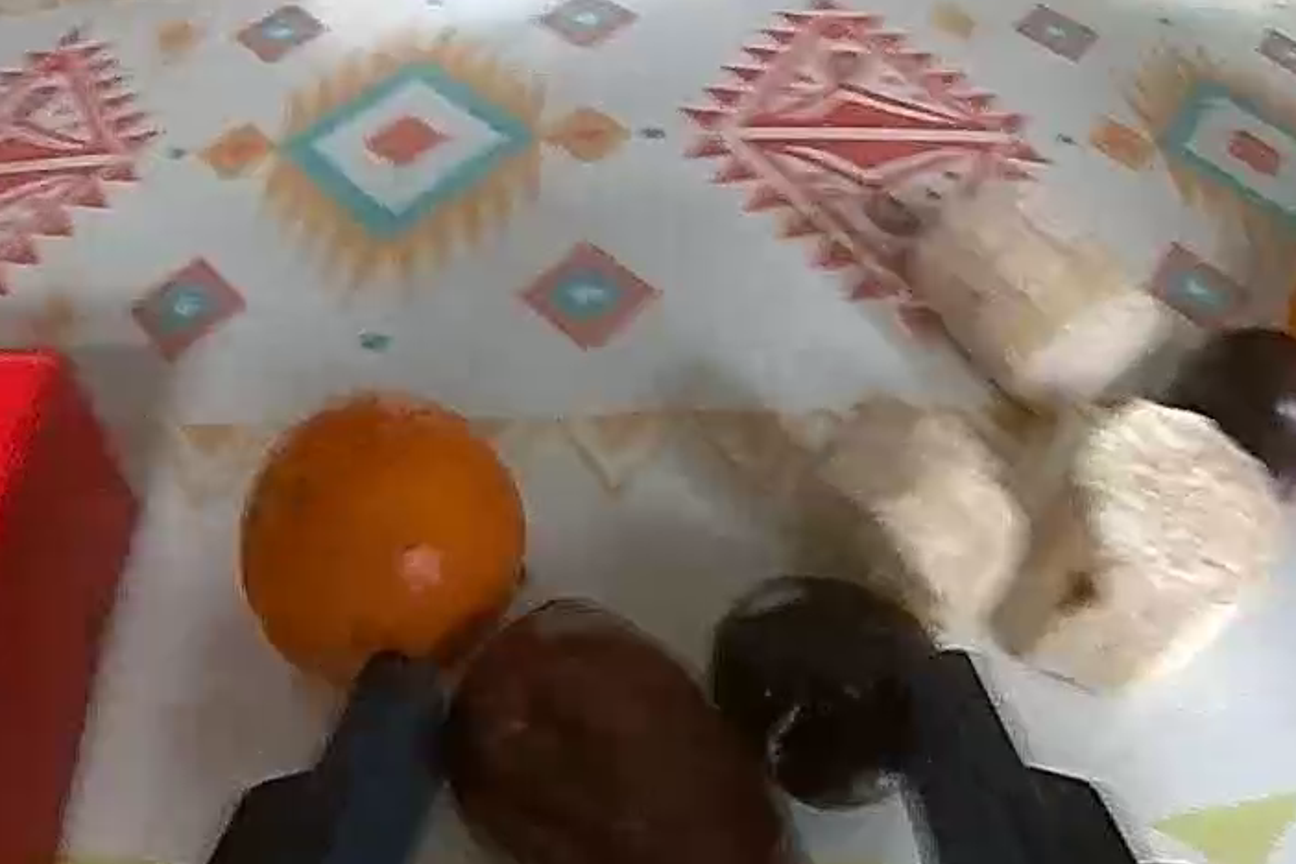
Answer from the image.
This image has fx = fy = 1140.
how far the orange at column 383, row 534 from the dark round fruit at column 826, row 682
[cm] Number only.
5.0
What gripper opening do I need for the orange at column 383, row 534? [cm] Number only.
3.4
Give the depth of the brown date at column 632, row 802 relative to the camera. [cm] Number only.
10.7
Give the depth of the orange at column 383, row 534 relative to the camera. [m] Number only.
0.119
